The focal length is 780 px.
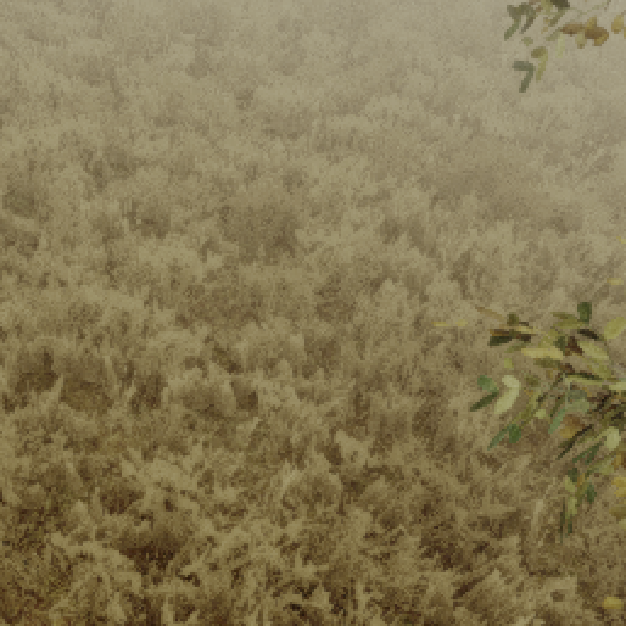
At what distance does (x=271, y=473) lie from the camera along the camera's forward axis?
489 centimetres

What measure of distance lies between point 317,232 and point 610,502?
2.59 meters

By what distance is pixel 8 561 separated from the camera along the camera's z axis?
12.4ft

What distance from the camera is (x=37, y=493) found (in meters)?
4.25

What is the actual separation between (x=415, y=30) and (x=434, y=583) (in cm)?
693

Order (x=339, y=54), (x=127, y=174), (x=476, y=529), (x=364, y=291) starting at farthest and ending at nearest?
(x=339, y=54) → (x=127, y=174) → (x=364, y=291) → (x=476, y=529)

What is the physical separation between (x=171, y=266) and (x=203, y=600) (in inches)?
95.0

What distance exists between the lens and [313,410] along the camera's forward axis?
16.5 feet

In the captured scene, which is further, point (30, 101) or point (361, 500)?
point (30, 101)

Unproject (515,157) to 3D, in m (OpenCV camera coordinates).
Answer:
(1.73, -1.43, 7.42)

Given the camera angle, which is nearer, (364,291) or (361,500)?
(361,500)

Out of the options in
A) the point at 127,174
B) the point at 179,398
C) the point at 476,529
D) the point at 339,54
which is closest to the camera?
the point at 476,529

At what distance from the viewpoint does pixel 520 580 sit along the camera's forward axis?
431 centimetres

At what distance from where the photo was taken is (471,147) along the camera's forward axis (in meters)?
8.06

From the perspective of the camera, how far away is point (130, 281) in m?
5.59

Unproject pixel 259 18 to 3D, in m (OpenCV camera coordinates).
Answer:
(-0.64, -3.36, 8.69)

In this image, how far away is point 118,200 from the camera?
6.29 m

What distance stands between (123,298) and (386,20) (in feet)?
20.4

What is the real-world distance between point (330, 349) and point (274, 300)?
64 cm

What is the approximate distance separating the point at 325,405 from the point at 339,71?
4.46 m

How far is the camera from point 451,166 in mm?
7505

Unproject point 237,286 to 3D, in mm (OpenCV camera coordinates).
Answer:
(-588, -211, 5728)

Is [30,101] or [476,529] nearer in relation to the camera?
[476,529]
